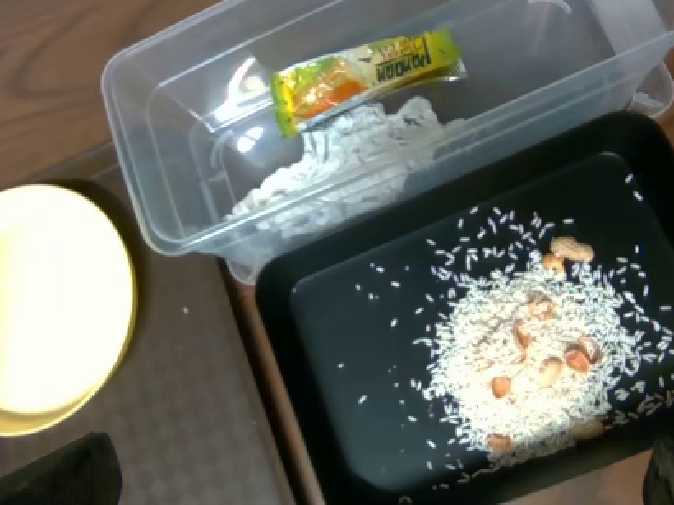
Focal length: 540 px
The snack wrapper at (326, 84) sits 12.8 in from the gripper's fingertips.
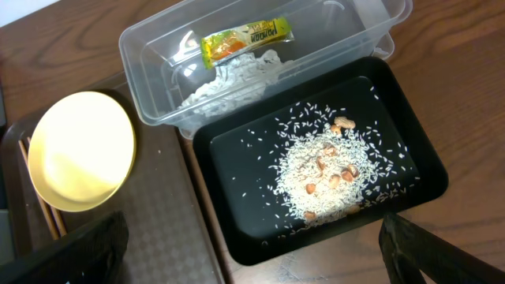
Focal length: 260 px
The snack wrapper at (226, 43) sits 12.8 in from the gripper's fingertips.
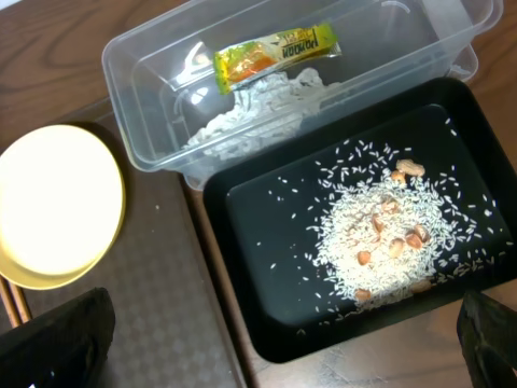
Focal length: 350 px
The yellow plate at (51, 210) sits 16.3 in from the gripper's fingertips.
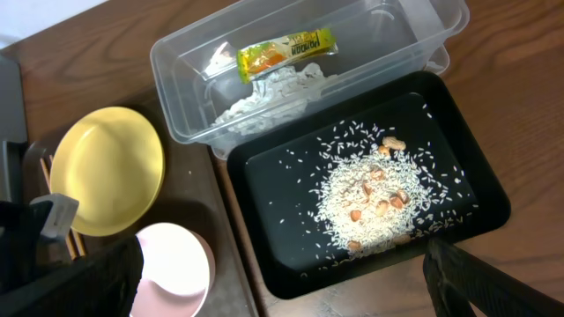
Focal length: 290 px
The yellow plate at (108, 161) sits 16.5 in from the gripper's fingertips.
